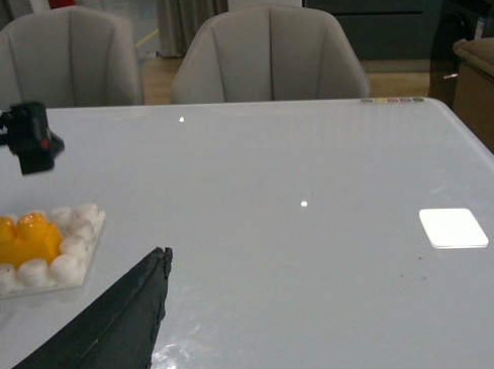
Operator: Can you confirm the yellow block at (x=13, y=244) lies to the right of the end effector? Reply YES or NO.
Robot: NO
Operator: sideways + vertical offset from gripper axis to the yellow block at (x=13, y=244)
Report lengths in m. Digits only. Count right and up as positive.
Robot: -0.298, -0.221
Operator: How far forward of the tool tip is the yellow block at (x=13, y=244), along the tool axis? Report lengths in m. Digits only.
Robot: 0.247
